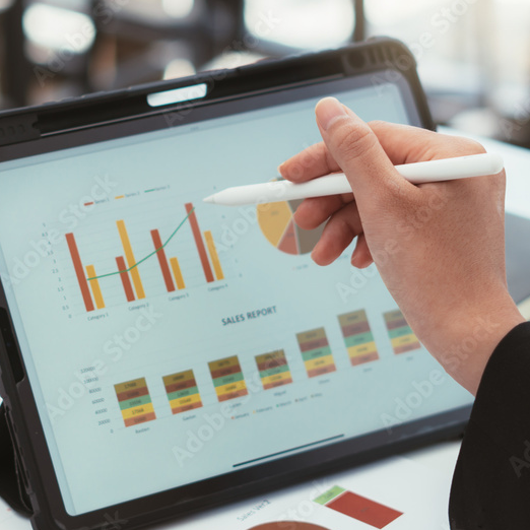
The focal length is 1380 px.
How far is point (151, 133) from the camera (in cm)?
70.3
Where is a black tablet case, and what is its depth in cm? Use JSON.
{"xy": [109, 108], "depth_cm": 69.9}
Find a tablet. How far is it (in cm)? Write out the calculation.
Pixel: (183, 294)
Endpoints: (73, 100), (288, 481)
Span in pixels = sqrt((288 - 73)^2 + (481 - 100)^2) = 437 px
Actual span: about 22.0 cm
Distance from the camera = focal length * actual span / span in pixels = 1380 * 22.0 / 437 = 69.5 cm
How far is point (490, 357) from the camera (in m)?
0.61
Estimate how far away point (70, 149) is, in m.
0.69
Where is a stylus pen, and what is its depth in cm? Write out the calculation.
Pixel: (342, 182)
Endpoints: (204, 200), (503, 161)
Span in pixels = sqrt((503 - 204)^2 + (200 - 161)^2) = 302 px
Actual span: about 14.4 cm
Distance from the camera = focal length * actual span / span in pixels = 1380 * 14.4 / 302 = 65.8 cm
